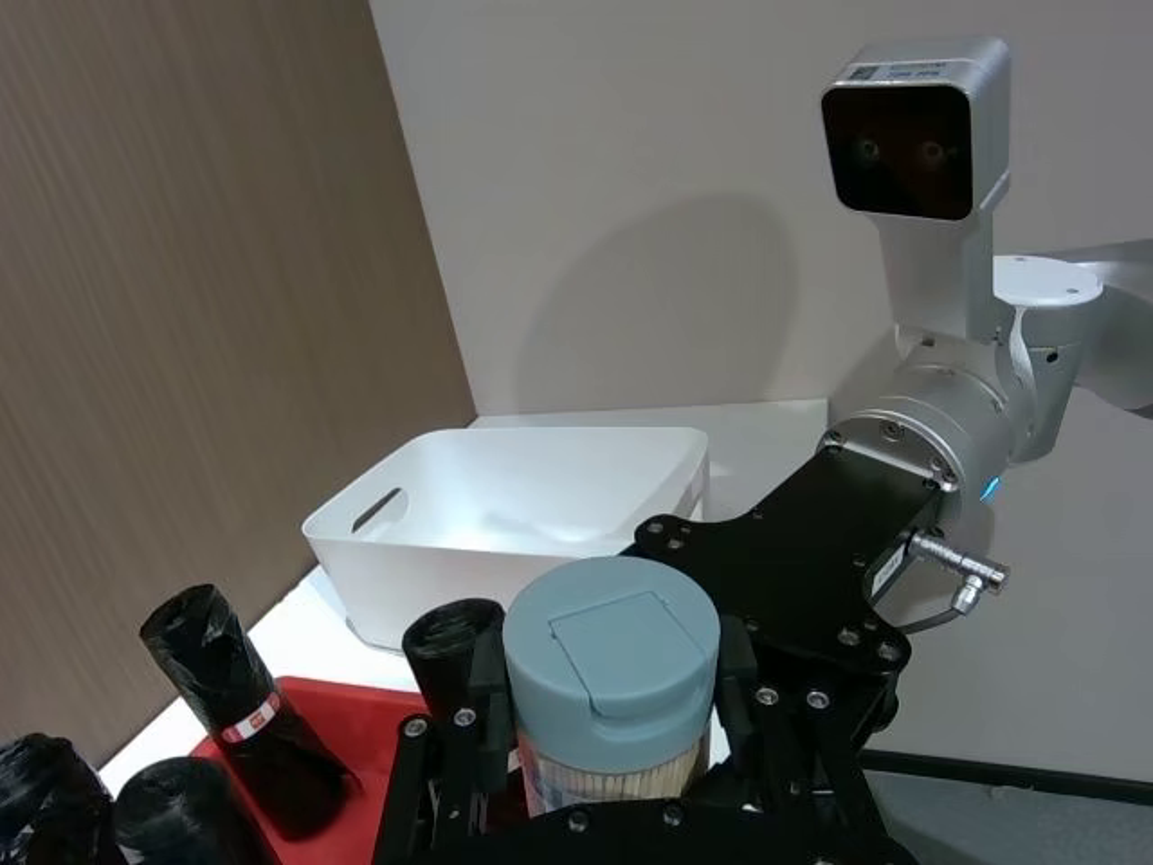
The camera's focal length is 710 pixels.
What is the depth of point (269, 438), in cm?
68.2
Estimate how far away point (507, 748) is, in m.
0.157
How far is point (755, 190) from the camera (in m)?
0.795
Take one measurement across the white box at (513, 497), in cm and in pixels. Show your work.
Real size ≈ 29.9 cm
Opposite edges: (333, 583), (659, 429)
Size in pixels = √((659 − 333)² + (583 − 429)²) = 361 px
